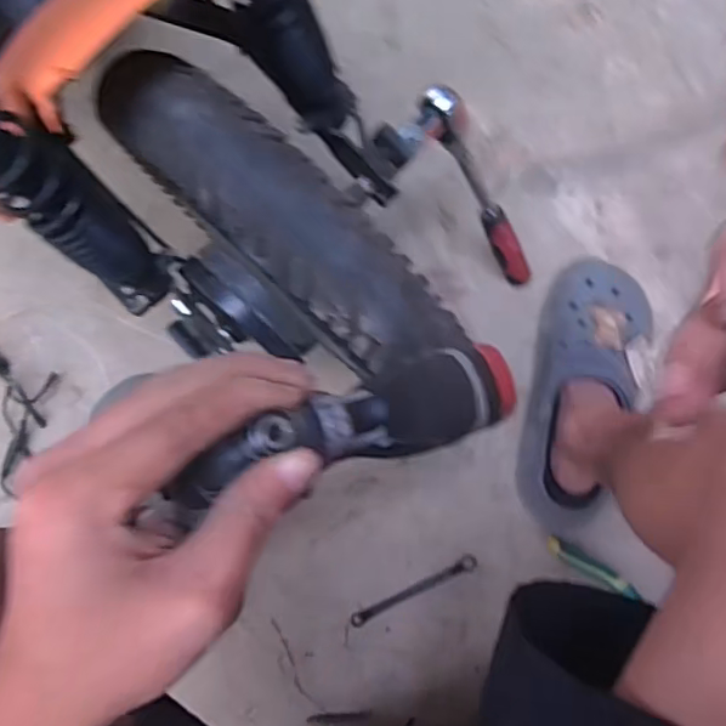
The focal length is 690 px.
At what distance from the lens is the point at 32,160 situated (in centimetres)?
39.3

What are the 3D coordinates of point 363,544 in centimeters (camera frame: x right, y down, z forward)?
(0.1, 18.7, 70.6)

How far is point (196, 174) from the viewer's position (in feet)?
1.29

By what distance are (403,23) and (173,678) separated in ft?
2.56

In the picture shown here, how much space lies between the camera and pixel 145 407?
0.23 metres

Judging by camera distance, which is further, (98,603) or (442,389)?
(442,389)

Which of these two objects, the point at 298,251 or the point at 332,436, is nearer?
the point at 332,436

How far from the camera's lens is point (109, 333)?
78.5 cm

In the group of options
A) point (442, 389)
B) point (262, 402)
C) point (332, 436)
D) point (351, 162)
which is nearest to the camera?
point (262, 402)

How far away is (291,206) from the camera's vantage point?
37.8cm

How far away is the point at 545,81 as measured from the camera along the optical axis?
787 mm

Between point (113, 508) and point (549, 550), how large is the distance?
571mm

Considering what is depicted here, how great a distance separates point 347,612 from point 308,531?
9.1 cm

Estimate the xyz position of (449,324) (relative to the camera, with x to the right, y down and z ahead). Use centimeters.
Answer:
(5.4, -2.4, 42.7)

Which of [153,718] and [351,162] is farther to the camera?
[351,162]

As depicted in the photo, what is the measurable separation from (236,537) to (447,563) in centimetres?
50.9

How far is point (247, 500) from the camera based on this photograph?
0.748 ft

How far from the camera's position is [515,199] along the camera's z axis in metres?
0.77

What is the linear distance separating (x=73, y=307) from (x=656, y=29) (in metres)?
0.74

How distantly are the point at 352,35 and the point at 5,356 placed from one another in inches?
21.05

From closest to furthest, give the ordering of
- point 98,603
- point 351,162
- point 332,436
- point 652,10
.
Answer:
point 98,603 → point 332,436 → point 351,162 → point 652,10

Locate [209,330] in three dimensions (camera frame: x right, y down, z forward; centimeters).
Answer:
(-12.0, -2.5, 53.9)

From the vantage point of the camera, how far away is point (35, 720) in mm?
213
